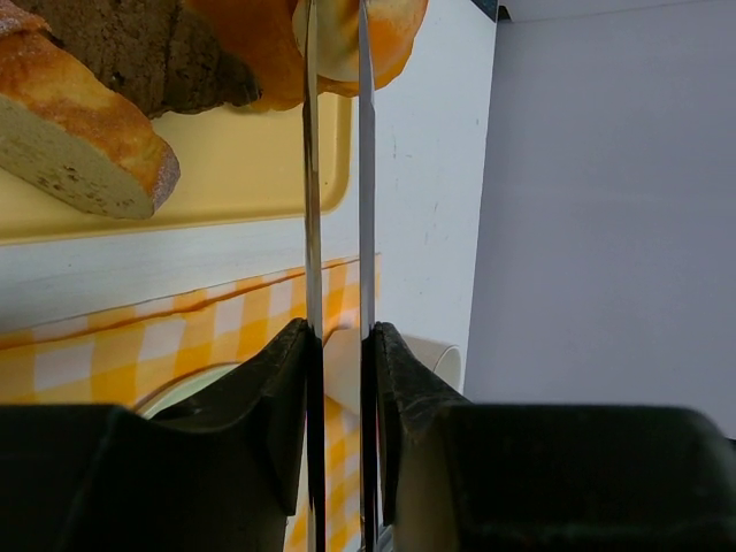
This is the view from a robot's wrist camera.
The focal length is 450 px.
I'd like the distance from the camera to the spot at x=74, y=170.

Maybe 169 mm.

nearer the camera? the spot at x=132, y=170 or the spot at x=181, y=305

The spot at x=132, y=170, by the look of it.

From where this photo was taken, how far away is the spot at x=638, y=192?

Depth: 637 mm.

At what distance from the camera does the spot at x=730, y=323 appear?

Around 607 mm.

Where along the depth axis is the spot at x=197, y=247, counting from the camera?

The camera is 284 mm from the spot at x=197, y=247.

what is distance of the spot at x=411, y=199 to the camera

Around 511 mm.

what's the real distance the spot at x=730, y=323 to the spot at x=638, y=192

~215 mm

